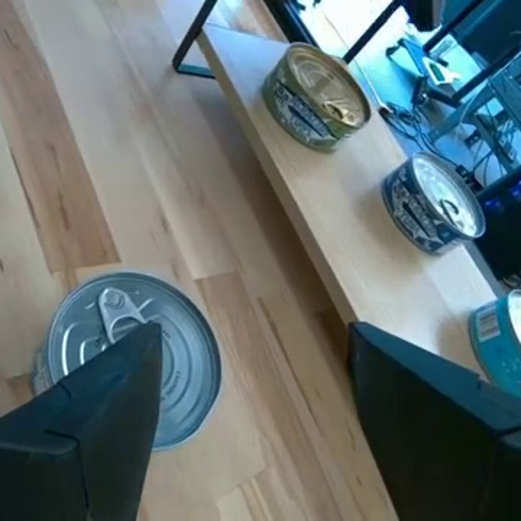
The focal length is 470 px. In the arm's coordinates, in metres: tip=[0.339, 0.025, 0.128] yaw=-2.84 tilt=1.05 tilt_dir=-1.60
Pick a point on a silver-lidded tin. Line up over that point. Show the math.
Silver-lidded tin: at (190, 362)
Where the gripper would land: (86, 458)
Gap right in the image ≈ 0.036 m
Gap up in the image ≈ 0.043 m
Image right, in the arm's axes = (cos(yaw), sin(yaw)) = (cos(-2.84), sin(-2.84)) = (-0.955, -0.297)
Image up, in the arm's axes = (-sin(yaw), cos(yaw)) = (0.297, -0.955)
Move = gap right × image right + gap up × image up = 0.036 × (-0.955, -0.297) + 0.043 × (0.297, -0.955) = (-0.022, -0.052) m
Target = tip + move = (0.339, 0.025) + (-0.022, -0.052) = (0.317, -0.027) m
Distance to move = √((-0.022)² + (-0.052)²) = 0.056 m
Already lined up (within 0.02 m)? 0.056 ≥ 0.02, so no
